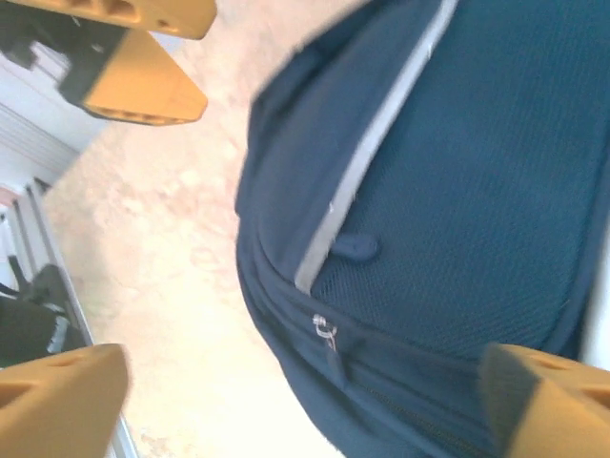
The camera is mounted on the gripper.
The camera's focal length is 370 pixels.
The blue backpack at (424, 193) is the target. How far do I shift sideways and vertically to align in mm? No need to be exact. Answer in a sentence.

Shift 53 millimetres to the right and 12 millimetres up.

How far ahead along the tool axis is the blue backpack from the TCP in mm? No need to be exact. Tell me briefly.

93 millimetres forward.

